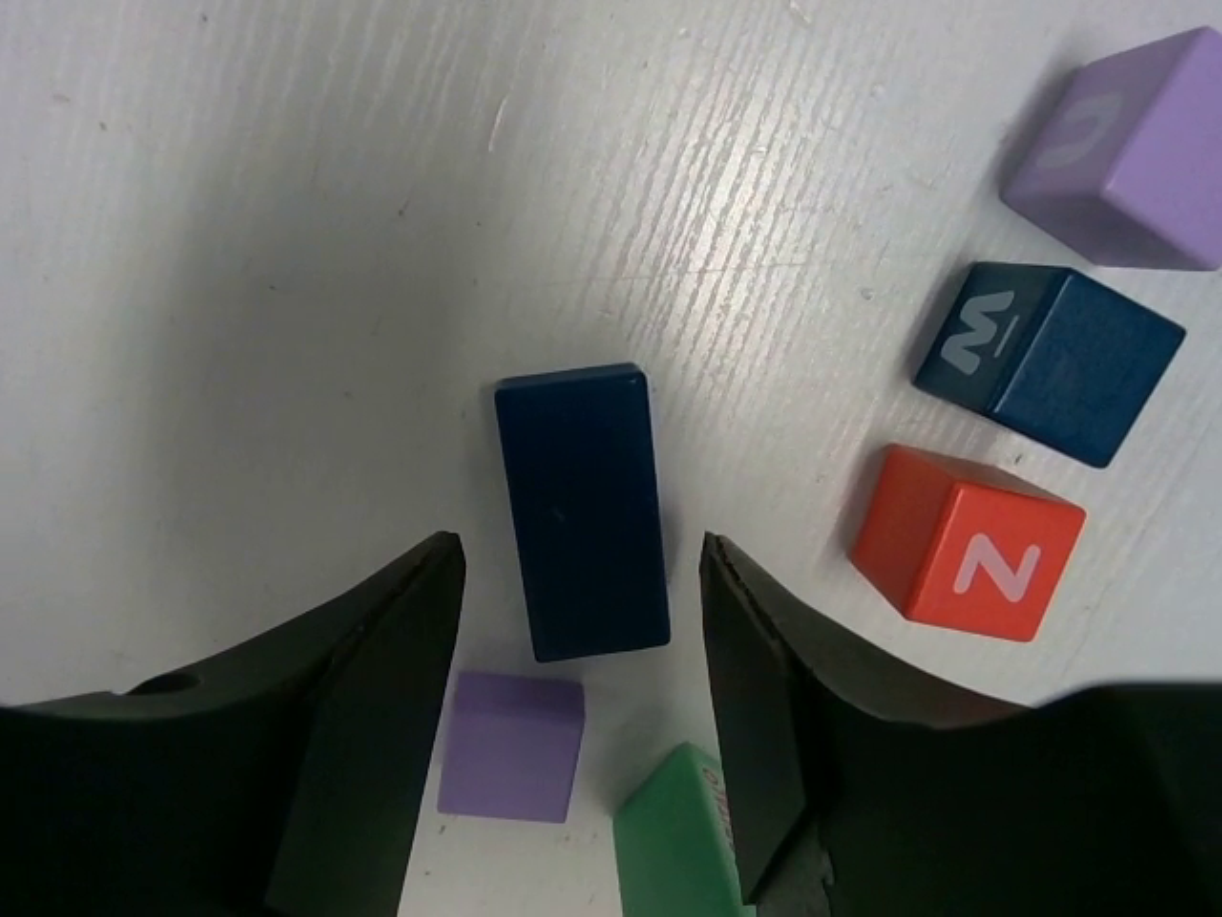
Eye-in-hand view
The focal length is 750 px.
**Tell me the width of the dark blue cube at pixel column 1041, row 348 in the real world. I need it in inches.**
1.5in

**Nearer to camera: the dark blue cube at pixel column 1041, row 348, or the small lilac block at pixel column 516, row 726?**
the dark blue cube

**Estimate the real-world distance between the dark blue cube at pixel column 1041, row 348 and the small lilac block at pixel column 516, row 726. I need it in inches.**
5.1in

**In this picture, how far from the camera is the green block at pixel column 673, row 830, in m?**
0.166m

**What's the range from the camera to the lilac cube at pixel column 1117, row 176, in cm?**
12.6cm

